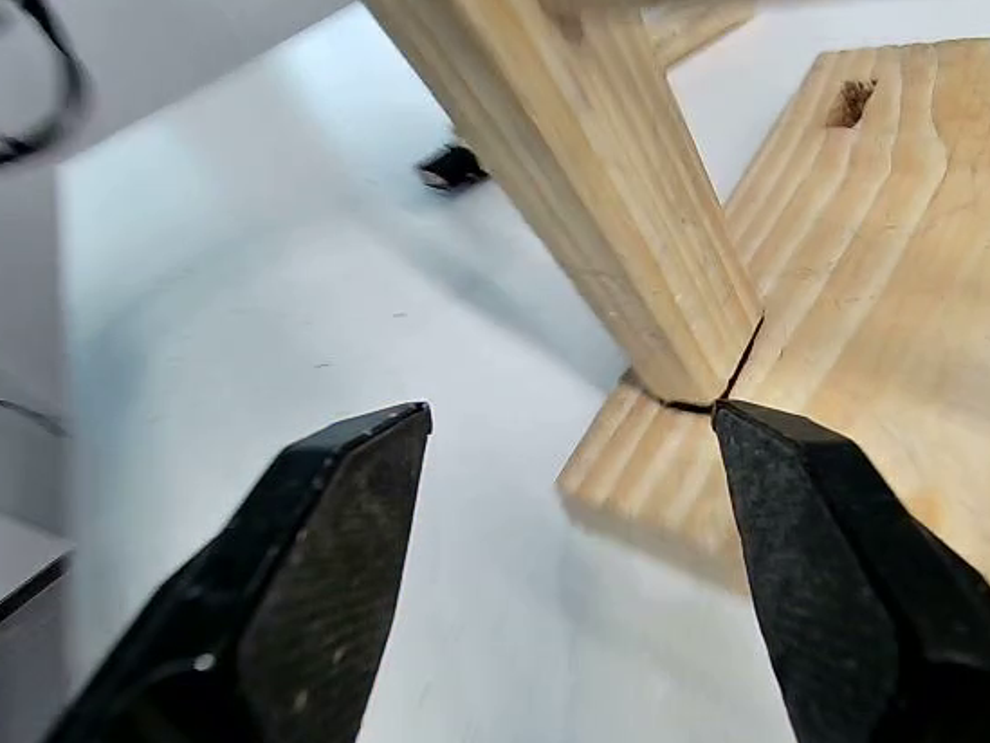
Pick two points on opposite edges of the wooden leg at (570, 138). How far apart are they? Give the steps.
True size ≈ 4.3 cm
Endpoints: (503, 187), (662, 71)
Apparent size = √((662 - 503)² + (187 - 71)²) = 197 px
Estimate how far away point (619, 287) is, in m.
0.131
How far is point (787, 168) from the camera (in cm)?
20.7
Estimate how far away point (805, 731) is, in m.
0.067
